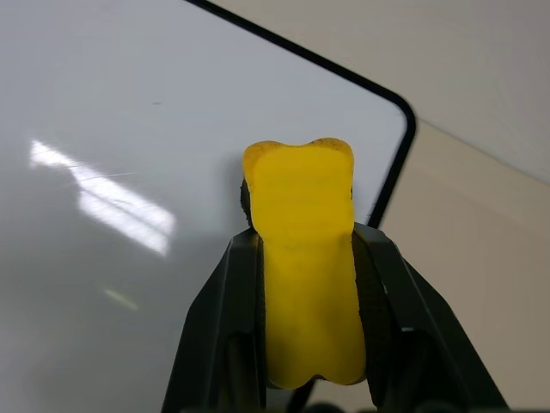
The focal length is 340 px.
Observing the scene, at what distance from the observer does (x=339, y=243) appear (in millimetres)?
92

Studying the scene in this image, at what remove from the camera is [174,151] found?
0.115 metres

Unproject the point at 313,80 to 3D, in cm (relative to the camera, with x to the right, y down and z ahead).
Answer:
(1.6, -4.8, 12.8)

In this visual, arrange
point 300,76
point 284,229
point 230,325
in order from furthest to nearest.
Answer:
point 300,76, point 284,229, point 230,325

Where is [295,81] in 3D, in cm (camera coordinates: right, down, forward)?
(0.9, -4.7, 12.7)

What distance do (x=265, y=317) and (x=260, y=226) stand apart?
2.3 cm

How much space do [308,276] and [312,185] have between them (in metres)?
0.026

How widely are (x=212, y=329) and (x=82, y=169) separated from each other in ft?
0.250

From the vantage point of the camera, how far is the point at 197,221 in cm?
11.2

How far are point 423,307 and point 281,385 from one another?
36 mm

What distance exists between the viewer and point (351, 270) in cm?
8.9

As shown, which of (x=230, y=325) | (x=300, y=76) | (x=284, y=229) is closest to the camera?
(x=230, y=325)

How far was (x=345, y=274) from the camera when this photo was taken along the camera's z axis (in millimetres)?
88

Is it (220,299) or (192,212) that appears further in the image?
(192,212)

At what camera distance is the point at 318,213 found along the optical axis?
0.092 m

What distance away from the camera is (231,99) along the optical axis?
0.402 ft

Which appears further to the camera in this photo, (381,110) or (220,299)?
(381,110)

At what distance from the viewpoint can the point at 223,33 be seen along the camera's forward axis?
12.7 cm

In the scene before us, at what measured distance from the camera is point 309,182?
9.6 cm

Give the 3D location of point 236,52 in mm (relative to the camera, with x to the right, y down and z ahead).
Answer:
(-13, -57, 126)

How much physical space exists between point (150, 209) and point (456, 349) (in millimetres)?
91

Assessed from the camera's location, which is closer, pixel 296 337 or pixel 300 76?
pixel 296 337

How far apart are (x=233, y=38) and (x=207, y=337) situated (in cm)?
10.9
